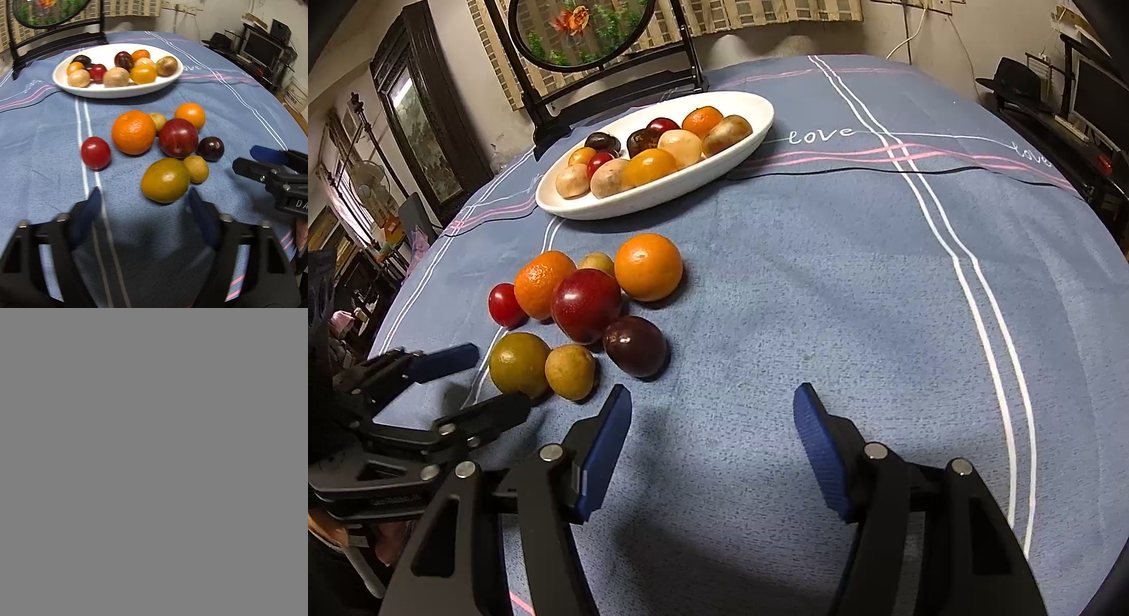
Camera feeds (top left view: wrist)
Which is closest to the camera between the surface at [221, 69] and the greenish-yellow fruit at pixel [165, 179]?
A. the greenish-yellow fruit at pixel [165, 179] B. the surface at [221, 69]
A.
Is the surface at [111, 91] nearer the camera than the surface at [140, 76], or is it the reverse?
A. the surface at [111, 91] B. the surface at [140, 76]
A.
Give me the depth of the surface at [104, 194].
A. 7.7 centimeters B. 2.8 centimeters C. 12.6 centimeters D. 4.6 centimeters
C.
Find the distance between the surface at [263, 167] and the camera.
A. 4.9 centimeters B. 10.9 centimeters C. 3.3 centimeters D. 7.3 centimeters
B.
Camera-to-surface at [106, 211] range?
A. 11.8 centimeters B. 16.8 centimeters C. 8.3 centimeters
A.
